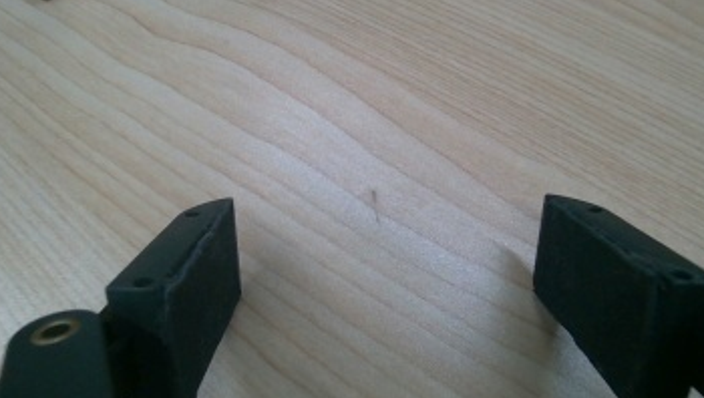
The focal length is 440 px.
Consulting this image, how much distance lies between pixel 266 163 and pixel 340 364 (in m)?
0.058

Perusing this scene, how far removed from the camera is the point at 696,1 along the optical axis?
163mm

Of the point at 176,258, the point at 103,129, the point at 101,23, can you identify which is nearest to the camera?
the point at 176,258

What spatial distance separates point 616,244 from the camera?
6.9cm

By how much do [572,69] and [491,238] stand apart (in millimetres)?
71

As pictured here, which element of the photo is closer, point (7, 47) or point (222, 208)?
point (222, 208)

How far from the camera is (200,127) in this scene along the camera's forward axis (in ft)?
0.430

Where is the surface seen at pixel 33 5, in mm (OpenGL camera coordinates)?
(-116, 71, -157)

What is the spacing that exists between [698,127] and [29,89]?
8.27 inches

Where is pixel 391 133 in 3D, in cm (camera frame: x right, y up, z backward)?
(1.2, 2.0, -13.1)

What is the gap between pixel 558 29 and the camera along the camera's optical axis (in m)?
0.154

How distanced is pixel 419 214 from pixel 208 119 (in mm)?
69

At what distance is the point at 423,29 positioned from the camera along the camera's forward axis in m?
0.153

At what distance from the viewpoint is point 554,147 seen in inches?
5.09

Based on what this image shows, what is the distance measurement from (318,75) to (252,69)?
0.87 inches

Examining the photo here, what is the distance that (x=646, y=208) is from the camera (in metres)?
0.120

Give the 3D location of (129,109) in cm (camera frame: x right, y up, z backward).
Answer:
(-6.9, 2.8, -13.4)

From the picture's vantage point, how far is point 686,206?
0.121 metres

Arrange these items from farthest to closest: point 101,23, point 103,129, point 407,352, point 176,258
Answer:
1. point 101,23
2. point 103,129
3. point 407,352
4. point 176,258

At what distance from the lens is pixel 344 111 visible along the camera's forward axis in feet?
0.442

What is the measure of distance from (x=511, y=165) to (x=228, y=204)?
0.268ft

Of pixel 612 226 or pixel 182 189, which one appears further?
pixel 182 189

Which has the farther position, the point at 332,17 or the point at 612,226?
the point at 332,17
